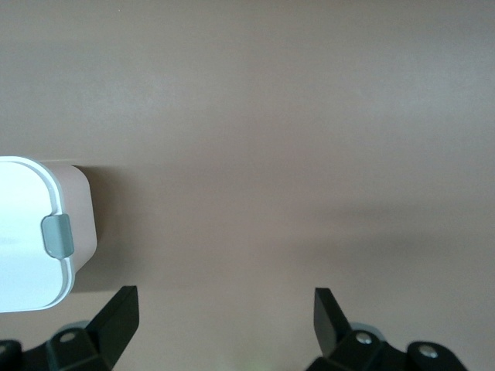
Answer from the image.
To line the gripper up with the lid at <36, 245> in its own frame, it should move 30 centimetres left and 6 centimetres down.
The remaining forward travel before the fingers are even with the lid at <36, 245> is 27 centimetres.
